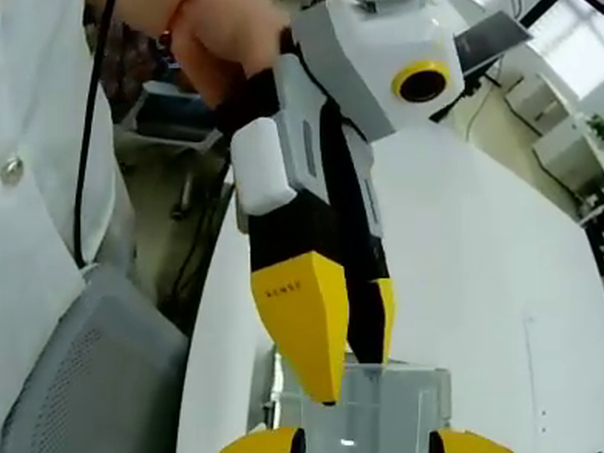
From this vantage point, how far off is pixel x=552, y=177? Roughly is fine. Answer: 3117 millimeters
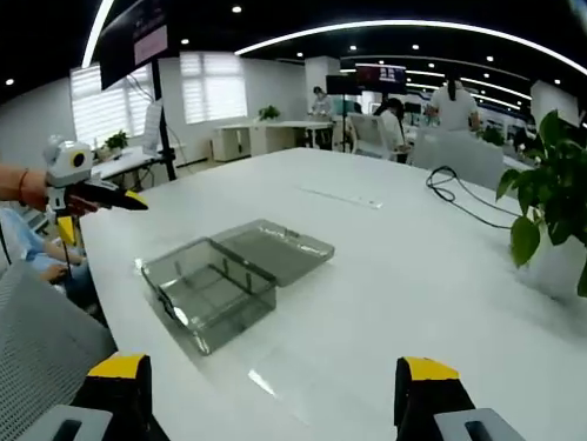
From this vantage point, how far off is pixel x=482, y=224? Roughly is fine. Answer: 502 millimeters
